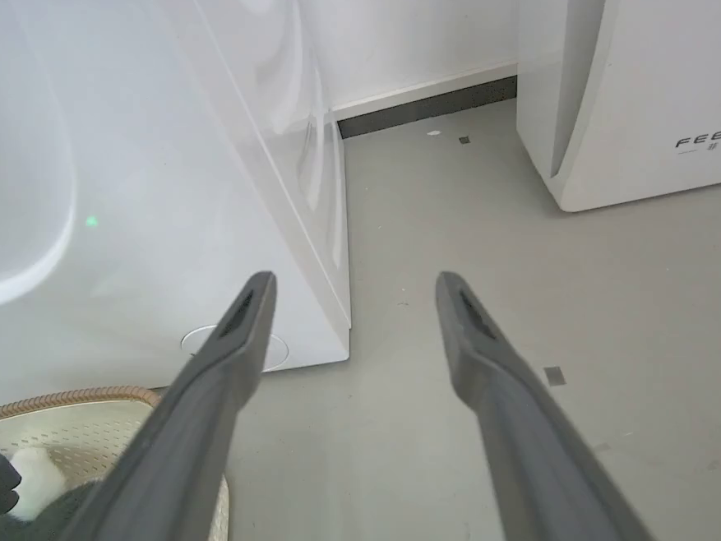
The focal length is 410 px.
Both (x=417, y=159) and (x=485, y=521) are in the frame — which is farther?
(x=417, y=159)

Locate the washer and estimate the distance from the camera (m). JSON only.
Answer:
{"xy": [71, 175], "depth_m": 0.255}

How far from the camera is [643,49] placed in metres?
0.362

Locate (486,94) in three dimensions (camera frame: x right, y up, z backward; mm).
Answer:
(233, 327, -750)

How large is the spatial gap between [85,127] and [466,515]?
42.9 cm

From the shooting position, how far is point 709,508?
334 mm

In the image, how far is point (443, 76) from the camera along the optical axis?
72.1 centimetres

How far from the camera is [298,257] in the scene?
339mm

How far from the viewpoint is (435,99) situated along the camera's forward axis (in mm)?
754

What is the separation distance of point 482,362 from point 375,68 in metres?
0.729

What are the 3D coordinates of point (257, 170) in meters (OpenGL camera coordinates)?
(-0.073, 0.071, -0.283)

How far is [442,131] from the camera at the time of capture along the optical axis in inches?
29.60

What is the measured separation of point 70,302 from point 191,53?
0.875ft

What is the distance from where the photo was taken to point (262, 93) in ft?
1.080

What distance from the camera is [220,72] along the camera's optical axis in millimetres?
249

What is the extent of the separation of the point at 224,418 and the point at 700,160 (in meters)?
0.604

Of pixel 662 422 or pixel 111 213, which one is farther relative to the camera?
pixel 662 422

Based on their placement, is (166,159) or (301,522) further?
(301,522)
